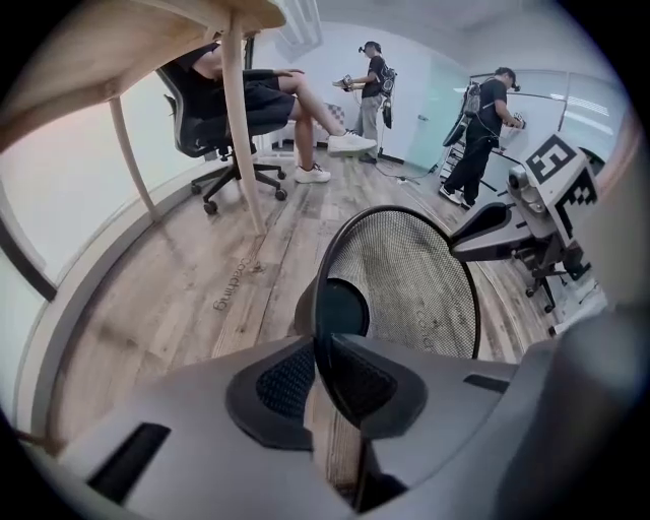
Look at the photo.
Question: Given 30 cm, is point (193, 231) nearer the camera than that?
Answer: No

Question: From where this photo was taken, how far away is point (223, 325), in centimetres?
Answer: About 34.1 cm.

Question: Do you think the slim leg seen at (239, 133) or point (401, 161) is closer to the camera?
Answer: I'd say the slim leg seen at (239, 133).

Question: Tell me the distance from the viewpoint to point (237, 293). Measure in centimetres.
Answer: 41.0 cm, roughly.

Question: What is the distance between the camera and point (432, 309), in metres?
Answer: Roughly 0.445 m.

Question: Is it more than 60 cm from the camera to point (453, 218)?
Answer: Yes

